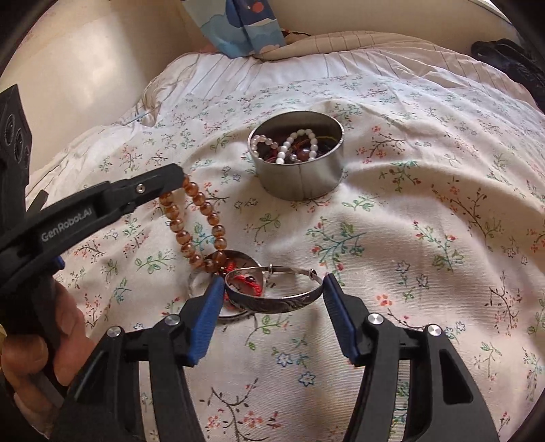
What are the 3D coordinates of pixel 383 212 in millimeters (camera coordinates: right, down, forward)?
(92, -13, 158)

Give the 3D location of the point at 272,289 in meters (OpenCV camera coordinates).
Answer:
(-0.001, 0.046, 0.151)

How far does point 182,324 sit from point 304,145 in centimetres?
21.7

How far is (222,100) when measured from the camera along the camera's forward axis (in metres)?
0.463

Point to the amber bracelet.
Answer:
(191, 224)

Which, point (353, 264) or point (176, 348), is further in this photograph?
point (353, 264)

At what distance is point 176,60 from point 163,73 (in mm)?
92

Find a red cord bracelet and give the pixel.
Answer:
[245, 279]

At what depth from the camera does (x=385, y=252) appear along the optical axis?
13.6cm

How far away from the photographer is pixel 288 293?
145 mm

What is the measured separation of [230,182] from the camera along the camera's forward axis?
23.3 cm

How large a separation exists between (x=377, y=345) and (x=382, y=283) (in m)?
0.078

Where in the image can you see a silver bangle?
[279,299]

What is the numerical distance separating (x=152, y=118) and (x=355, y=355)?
726 mm

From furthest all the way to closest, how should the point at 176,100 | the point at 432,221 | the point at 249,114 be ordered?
the point at 176,100 > the point at 249,114 > the point at 432,221

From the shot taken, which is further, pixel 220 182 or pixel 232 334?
pixel 220 182

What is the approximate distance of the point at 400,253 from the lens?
130 millimetres

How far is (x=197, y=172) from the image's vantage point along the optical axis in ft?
0.809

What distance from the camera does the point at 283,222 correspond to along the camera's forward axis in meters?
0.187

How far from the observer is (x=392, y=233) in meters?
0.137
